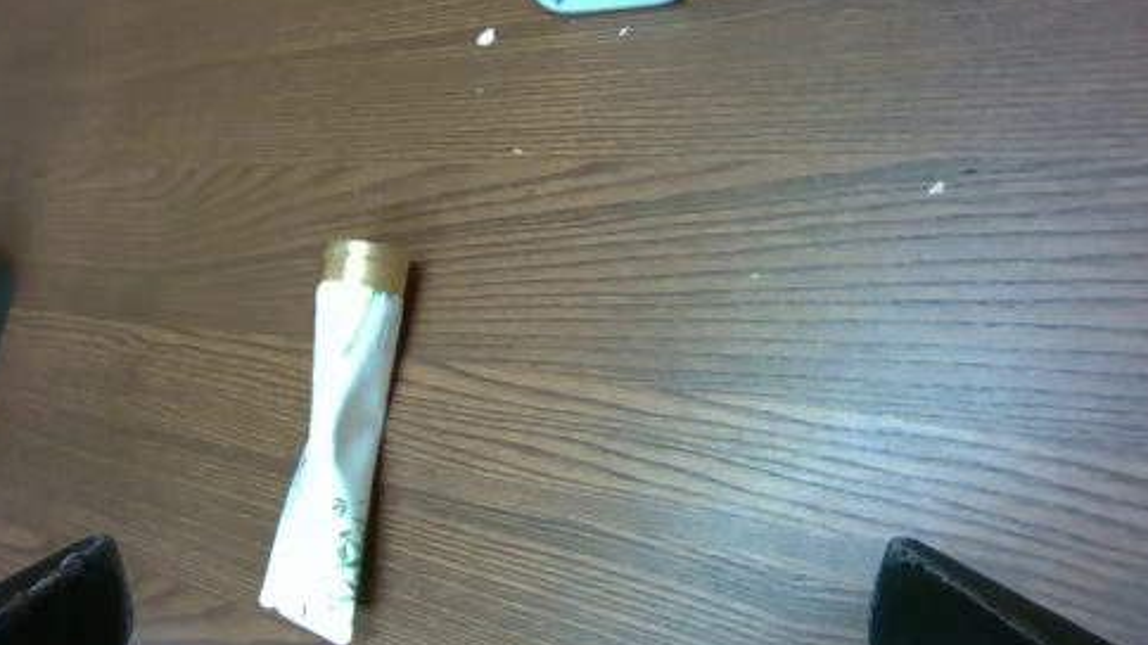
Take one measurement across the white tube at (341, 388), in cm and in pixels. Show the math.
Actual span ≈ 20.9 cm
Opposite edges: (304, 627), (364, 242)
Span in pixels = sqrt((364 - 304)^2 + (627 - 242)^2) = 390 px
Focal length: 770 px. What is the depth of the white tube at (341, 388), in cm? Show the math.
Depth = focal length * actual span / span in pixels = 770 * 20.9 / 390 = 41.3 cm
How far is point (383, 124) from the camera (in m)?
0.503
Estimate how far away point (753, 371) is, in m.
0.360
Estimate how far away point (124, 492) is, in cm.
52.5
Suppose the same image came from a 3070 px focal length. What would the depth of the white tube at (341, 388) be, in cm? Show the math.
Depth = focal length * actual span / span in pixels = 3070 * 20.9 / 390 = 164.5 cm
